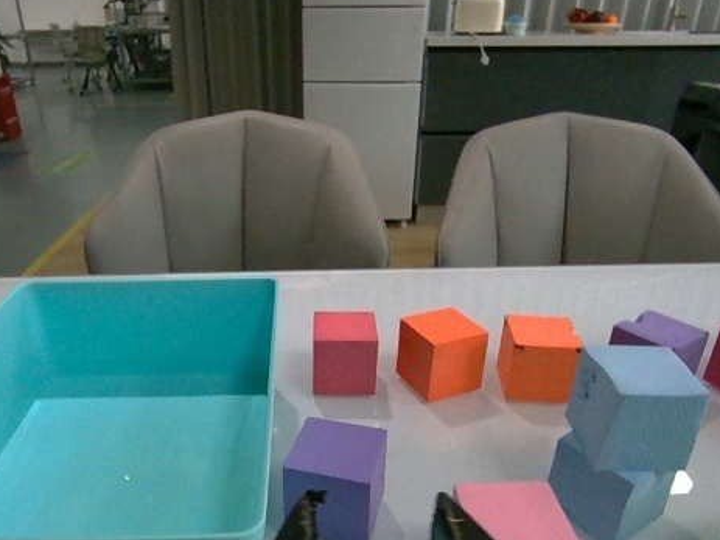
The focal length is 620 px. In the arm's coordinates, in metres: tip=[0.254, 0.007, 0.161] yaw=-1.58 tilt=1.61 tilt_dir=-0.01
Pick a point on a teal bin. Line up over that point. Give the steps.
Teal bin: pixel (61, 497)
Spot straight below the gripper: below the picture
Offset right in the picture ≈ -0.181 m
Offset up in the picture ≈ 0.287 m
Picture right, in the arm's axes = (cos(yaw), sin(yaw)) = (cos(-1.58), sin(-1.58)) = (-0.009, -1.000)
Picture up, in the arm's axes = (-sin(yaw), cos(yaw)) = (1.000, -0.009)
Move = offset right × picture right + offset up × picture up = -0.181 × (-0.009, -1.000) + 0.287 × (1.000, -0.009) = (0.289, 0.178) m
New position = tip + move = (0.254, 0.007) + (0.289, 0.178) = (0.543, 0.185) m
Distance to move = √(0.289² + 0.178²) = 0.339 m
Lined up before the move (within 0.02 m)? 0.339 ≥ 0.02, so no
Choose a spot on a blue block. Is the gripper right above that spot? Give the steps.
Blue block: pixel (635, 411)
Spot straight below the gripper: below the picture
Offset right in the picture ≈ 0.196 m
Offset up in the picture ≈ 0.232 m
Picture right, in the arm's axes = (cos(yaw), sin(yaw)) = (cos(-1.58), sin(-1.58)) = (-0.009, -1.000)
Picture up, in the arm's axes = (-sin(yaw), cos(yaw)) = (1.000, -0.009)
Move = offset right × picture right + offset up × picture up = 0.196 × (-0.009, -1.000) + 0.232 × (1.000, -0.009) = (0.230, -0.198) m
New position = tip + move = (0.254, 0.007) + (0.230, -0.198) = (0.484, -0.191) m
Distance to move = √(0.230² + (-0.198)²) = 0.303 m
Lined up (within 0.02 m)? 0.303 ≥ 0.02, so no
